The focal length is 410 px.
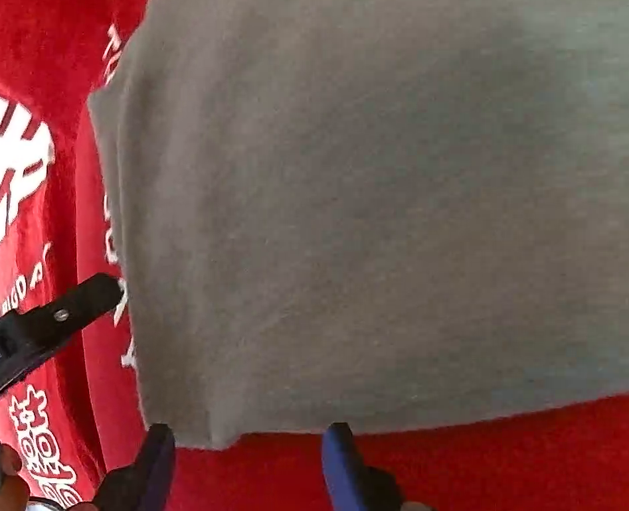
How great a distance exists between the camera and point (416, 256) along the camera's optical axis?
0.114 meters

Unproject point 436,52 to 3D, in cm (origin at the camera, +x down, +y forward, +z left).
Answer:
(-6.0, 10.7, -3.7)

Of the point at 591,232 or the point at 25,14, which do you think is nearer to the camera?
the point at 591,232

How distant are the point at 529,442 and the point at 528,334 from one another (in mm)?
34

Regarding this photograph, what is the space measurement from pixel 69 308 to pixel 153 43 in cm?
15.0

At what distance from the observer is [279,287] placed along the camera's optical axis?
0.460 ft

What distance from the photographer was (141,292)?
18.3 cm

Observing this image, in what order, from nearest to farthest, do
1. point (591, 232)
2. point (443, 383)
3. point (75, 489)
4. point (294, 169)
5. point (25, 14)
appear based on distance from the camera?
point (591, 232)
point (443, 383)
point (294, 169)
point (25, 14)
point (75, 489)

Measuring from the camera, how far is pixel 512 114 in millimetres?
96

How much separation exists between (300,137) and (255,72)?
0.121 ft

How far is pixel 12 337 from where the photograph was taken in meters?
0.142

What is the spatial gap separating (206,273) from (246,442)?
0.076 meters

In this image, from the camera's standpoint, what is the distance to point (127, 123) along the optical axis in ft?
0.627

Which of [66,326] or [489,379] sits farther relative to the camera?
[66,326]

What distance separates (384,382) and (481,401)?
1.17 inches

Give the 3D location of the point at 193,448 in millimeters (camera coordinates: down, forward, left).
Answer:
(96, 181, 59)

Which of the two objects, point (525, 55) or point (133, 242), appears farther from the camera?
point (133, 242)

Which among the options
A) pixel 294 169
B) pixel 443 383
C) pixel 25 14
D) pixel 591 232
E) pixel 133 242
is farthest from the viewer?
pixel 25 14

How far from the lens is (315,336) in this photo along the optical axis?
0.430ft

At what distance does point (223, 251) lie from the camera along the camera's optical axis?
15.5 centimetres

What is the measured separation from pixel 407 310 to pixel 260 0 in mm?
133

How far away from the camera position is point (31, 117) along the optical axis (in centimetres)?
39.1

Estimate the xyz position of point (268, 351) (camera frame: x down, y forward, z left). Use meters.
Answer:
(0.034, 0.142, 0.016)
